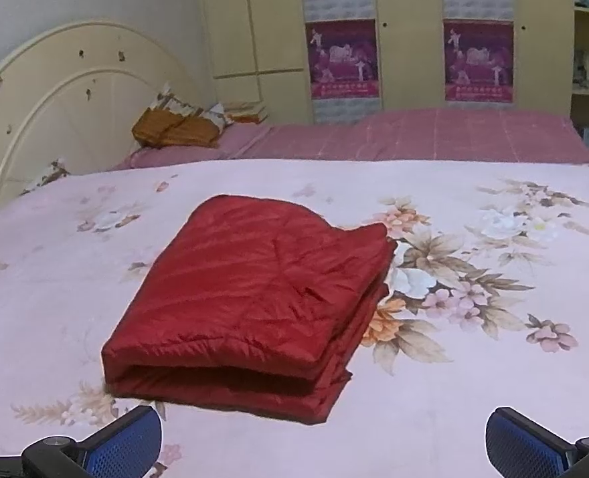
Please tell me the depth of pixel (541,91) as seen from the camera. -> approx. 226.6 cm
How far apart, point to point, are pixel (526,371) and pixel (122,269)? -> approx. 43.9 cm
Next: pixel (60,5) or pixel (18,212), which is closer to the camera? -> pixel (18,212)
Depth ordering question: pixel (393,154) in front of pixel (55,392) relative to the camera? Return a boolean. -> false
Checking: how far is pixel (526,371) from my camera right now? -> approx. 33.0 cm
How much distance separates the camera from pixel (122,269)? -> approx. 56.1 cm
